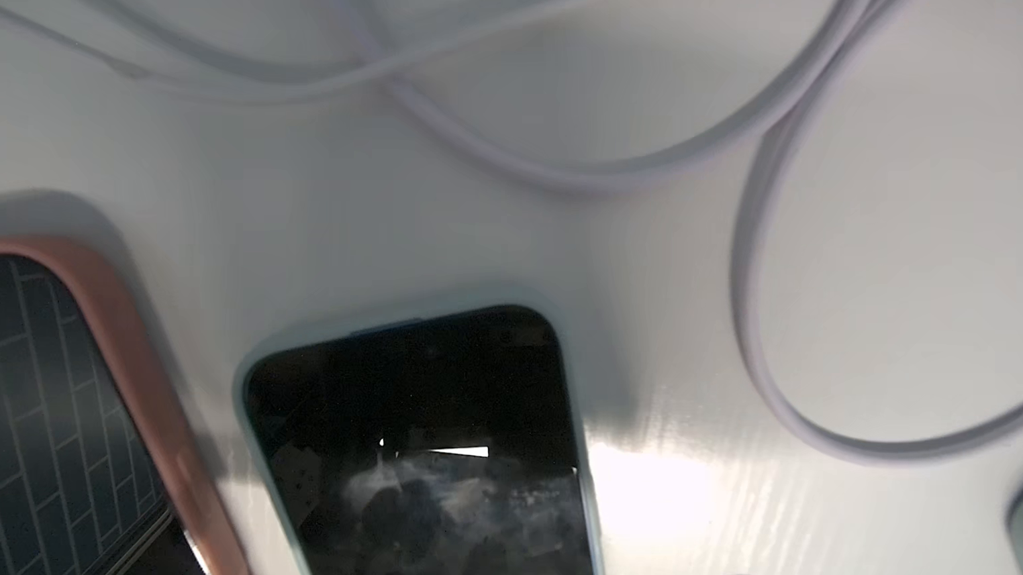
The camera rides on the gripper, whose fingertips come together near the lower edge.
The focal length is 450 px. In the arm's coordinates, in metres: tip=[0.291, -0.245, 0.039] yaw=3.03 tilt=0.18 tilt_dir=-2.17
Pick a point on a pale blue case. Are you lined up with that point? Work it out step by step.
Pale blue case: pixel (422, 492)
Spot straight below the gripper: (507, 519)
Error right in the picture ≈ -0.020 m
Error up in the picture ≈ 0.009 m
Picture right, in the arm's axes = (cos(yaw), sin(yaw)) = (cos(3.03), sin(3.03)) = (-0.994, 0.111)
Picture up, in the arm's axes = (-sin(yaw), cos(yaw)) = (-0.111, -0.994)
Move = error right * picture right + error up * picture up = -0.020 * (-0.994, 0.111) + 0.009 * (-0.111, -0.994) = (0.019, -0.011) m
Target = tip + move = (0.291, -0.245) + (0.019, -0.011) = (0.310, -0.256) m
Distance to move = sqrt(0.019^2 + (-0.011)^2) = 0.022 m
Lined up (within 0.02 m)? 0.022 >= 0.02, so no
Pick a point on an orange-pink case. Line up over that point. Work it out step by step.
Orange-pink case: pixel (17, 457)
Spot straight below the gripper: (507, 519)
Error right in the picture ≈ -0.103 m
Error up in the picture ≈ 0.024 m
Picture right, in the arm's axes = (cos(yaw), sin(yaw)) = (cos(3.03), sin(3.03)) = (-0.994, 0.111)
Picture up, in the arm's axes = (-sin(yaw), cos(yaw)) = (-0.111, -0.994)
Move = error right * picture right + error up * picture up = -0.103 * (-0.994, 0.111) + 0.024 * (-0.111, -0.994) = (0.100, -0.035) m
Target = tip + move = (0.291, -0.245) + (0.100, -0.035) = (0.391, -0.280) m
Distance to move = sqrt(0.100^2 + (-0.035)^2) = 0.106 m
Lined up before moving (within 0.02 m)? 0.106 >= 0.02, so no
